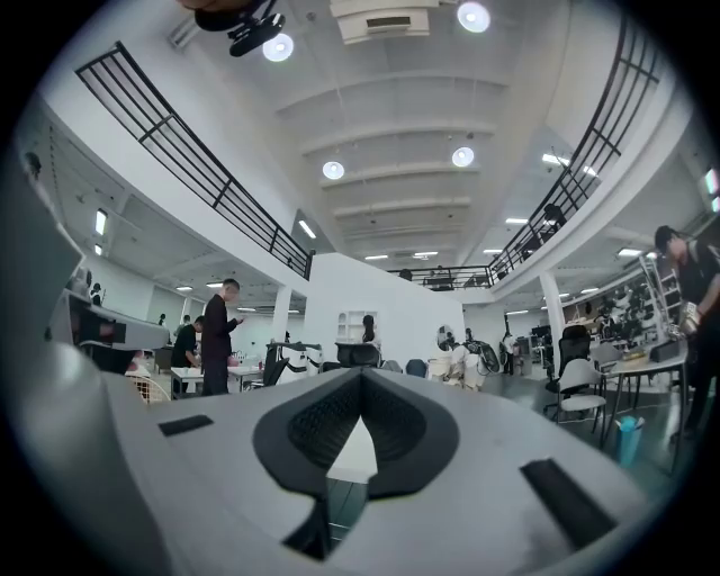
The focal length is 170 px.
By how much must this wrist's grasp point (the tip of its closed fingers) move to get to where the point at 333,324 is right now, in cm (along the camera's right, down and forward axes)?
(-67.5, 99.2, 407.7)

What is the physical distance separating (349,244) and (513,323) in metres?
9.20

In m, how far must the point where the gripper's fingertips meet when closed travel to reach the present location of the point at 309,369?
3.85

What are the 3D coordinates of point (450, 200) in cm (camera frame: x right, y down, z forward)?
(366.1, -335.7, 604.9)

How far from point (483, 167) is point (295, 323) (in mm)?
9872

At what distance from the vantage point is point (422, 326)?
3.85 meters

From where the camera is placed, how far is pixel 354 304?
4288 millimetres

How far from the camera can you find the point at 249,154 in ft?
9.36

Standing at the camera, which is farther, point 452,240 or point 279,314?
point 452,240

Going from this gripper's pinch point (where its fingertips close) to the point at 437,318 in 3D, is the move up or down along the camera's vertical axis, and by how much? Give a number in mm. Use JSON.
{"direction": "down", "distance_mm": 819}

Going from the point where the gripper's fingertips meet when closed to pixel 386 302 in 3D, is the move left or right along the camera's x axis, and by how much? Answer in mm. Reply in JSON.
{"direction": "right", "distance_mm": 650}

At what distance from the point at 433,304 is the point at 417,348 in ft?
3.76

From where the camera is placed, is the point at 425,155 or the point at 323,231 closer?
the point at 425,155

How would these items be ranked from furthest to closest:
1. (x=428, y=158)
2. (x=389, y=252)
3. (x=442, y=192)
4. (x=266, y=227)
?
1. (x=389, y=252)
2. (x=442, y=192)
3. (x=428, y=158)
4. (x=266, y=227)

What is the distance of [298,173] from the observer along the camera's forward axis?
456.6cm

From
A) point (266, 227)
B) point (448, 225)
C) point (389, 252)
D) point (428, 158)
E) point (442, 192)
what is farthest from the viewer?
point (389, 252)

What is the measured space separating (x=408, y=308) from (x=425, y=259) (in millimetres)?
6451

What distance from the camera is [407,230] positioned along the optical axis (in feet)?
25.89

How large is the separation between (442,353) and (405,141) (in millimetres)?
6018

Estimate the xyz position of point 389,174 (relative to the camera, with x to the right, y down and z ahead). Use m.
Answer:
(0.995, -3.692, 5.175)

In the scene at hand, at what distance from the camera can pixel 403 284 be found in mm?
4302

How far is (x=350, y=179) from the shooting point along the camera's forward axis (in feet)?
17.78

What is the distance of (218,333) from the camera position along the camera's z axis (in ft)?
4.65

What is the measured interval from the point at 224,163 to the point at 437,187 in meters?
6.59

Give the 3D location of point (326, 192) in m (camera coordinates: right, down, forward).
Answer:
(-1.317, -3.526, 6.110)

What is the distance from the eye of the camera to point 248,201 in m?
3.03
